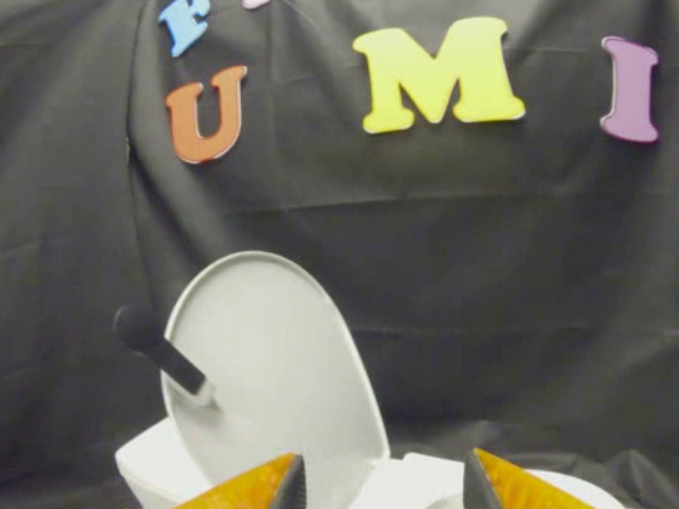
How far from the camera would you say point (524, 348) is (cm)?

Looking through the camera, point (524, 348) is about 79.7 centimeters away.

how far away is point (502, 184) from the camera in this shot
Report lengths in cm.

The z-distance from the camera to point (502, 184) is 75.4 centimeters.

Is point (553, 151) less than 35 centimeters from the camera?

No.

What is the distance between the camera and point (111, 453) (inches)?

Seen from the camera, point (111, 453) lies at a depth of 40.4 inches.

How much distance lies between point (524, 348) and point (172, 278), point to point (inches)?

Taking depth into account, point (524, 348) and point (172, 278) are 42.0 inches apart.

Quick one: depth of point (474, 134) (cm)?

Point (474, 134) appears at a camera distance of 75.8 centimeters.

